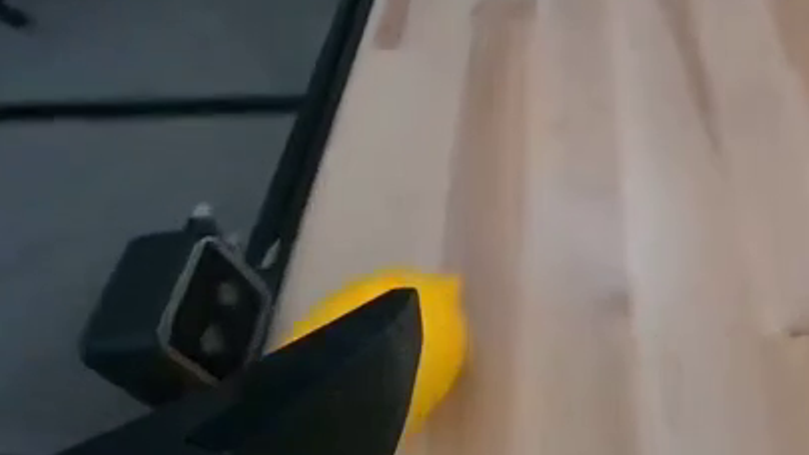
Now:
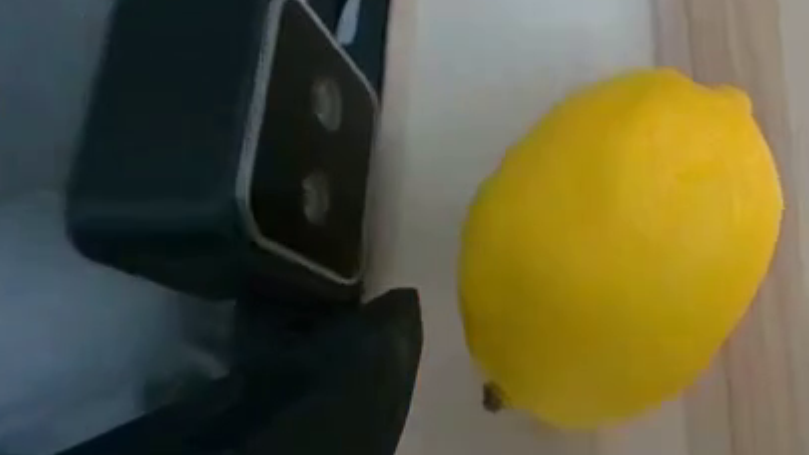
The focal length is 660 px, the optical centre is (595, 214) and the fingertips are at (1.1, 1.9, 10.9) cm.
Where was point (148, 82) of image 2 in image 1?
[134, 281]
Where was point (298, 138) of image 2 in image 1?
[206, 310]
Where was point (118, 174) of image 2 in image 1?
[110, 324]
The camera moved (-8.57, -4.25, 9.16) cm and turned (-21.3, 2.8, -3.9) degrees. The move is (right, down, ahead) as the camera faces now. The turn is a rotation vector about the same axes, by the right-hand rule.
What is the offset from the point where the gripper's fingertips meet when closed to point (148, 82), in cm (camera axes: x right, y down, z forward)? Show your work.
In image 1: (134, 281)
Lens distortion: small
Corrected for the turn = (134, 281) rotated by (21.3, -2.8, 3.9) degrees = (68, -7)
Parallax in y = -7 - 82 = -89 px
Pixels from centre = -7 - 214 = -221 px
Depth = (focal length * move down - pixels from centre * move ahead) / parallax = (660 * (-4.25) - (-221) * 9.16) / (-89) = (-2805 - (-2024.36)) / (-89) = -780.64 / (-89) = 8.8 cm
Right of the camera = (x - centre x) * depth / focal length = (148 - 595) * 8.8 / 660 = -6.0 cm
Down from the camera = (y - centre y) * depth / focal length = (82 - 214) * 8.8 / 660 = -1.8 cm
From the fingertips = (right, down, depth) - fingertips = (-6.0, -1.8, 8.8) - (1.1, 1.9, 10.9) = (-7.1, -3.7, -2.1) cm
Would closing now pinch that exact spot? no
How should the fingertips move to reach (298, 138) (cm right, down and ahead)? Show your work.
In image 1: (206, 310)
Lens distortion: small
Corrected for the turn = (206, 310) rotated by (21.3, -2.8, 3.9) degrees = (154, 31)
Parallax in x = 154 - 298 = -144 px
Pixels from centre = 154 - 595 = -441 px
Depth = (focal length * move right - pixels from centre * move ahead) / parallax = (660 * (-8.57) - (-441) * 9.16) / (-144) = (-5656.2 - (-4039.56)) / (-144) = -1616.64 / (-144) = 11.2 cm
Right of the camera = (x - centre x) * depth / focal length = (298 - 595) * 11.2 / 660 = -5.0 cm
Down from the camera = (y - centre y) * depth / focal length = (138 - 214) * 11.2 / 660 = -1.3 cm
From the fingertips = (right, down, depth) - fingertips = (-5.0, -1.3, 11.2) - (1.1, 1.9, 10.9) = (-6.1, -3.2, 0.3) cm
Would closing now pinch that exact spot? no
